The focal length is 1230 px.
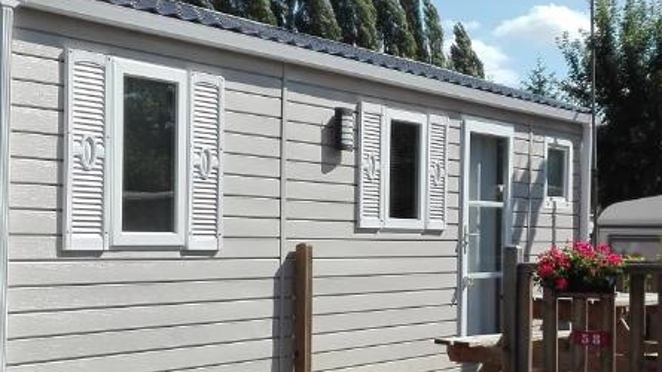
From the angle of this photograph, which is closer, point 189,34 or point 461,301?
point 189,34

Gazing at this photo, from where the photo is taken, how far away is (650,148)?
19.8 m

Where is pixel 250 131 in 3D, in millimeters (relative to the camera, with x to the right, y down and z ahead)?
(-513, -345, 7895)

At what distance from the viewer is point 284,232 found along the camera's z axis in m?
8.19

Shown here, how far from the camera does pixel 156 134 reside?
7270mm

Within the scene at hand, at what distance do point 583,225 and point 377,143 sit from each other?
119 inches

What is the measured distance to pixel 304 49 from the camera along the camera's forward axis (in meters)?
8.23

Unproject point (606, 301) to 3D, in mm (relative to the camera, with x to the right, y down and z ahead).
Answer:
(1573, 658, 6967)

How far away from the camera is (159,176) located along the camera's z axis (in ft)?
23.8

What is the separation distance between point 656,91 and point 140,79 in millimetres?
13962

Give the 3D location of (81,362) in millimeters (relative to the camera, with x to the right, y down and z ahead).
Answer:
(-1368, 966, 6722)

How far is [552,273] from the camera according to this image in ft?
23.1

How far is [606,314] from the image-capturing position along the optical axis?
22.9 ft

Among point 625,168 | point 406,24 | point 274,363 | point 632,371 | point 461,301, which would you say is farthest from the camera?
point 406,24

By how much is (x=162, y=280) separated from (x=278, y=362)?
125 cm

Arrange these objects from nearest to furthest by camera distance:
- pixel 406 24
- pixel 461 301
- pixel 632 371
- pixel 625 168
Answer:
pixel 632 371
pixel 461 301
pixel 625 168
pixel 406 24

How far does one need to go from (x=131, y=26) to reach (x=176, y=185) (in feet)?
3.24

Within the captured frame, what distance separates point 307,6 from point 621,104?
16627 millimetres

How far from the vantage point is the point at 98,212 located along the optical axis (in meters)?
6.81

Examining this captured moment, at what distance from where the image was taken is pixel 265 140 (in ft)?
26.3

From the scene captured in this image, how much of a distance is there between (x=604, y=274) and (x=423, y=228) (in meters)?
2.55

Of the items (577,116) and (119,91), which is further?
(577,116)

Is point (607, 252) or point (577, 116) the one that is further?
point (577, 116)
